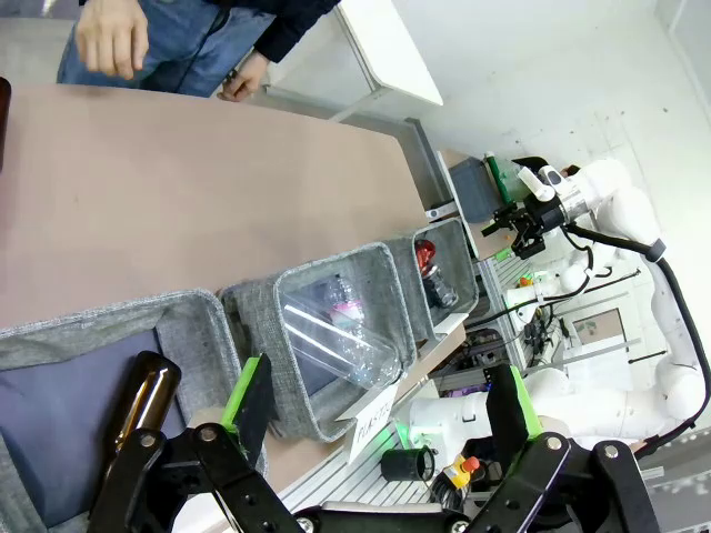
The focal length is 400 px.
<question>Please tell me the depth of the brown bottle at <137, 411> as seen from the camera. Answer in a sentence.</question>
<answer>The distance from the camera to the brown bottle at <137, 411> is 0.383 m.</answer>
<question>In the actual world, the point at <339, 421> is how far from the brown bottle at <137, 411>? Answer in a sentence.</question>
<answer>A straight line from the point at <339, 421> to the brown bottle at <137, 411> would be 0.302 m long.</answer>
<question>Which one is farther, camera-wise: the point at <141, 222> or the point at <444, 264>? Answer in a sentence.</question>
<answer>Out of the point at <141, 222> and the point at <444, 264>, the one further from the camera is the point at <444, 264>.</answer>
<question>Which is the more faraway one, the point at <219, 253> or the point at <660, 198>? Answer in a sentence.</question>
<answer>Of the point at <219, 253> and the point at <660, 198>, the more remote from the camera is the point at <660, 198>.</answer>
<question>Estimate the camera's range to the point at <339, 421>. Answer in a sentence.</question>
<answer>Along the camera's viewing axis, the point at <339, 421> is 0.585 m out.</answer>
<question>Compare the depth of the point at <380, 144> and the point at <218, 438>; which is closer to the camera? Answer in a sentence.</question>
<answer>In the depth comparison of the point at <380, 144> and the point at <218, 438>, the closer one is the point at <218, 438>.</answer>
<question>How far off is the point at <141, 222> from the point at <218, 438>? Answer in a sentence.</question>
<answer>A straight line from the point at <218, 438> to the point at <141, 222> would be 0.488 m long.</answer>
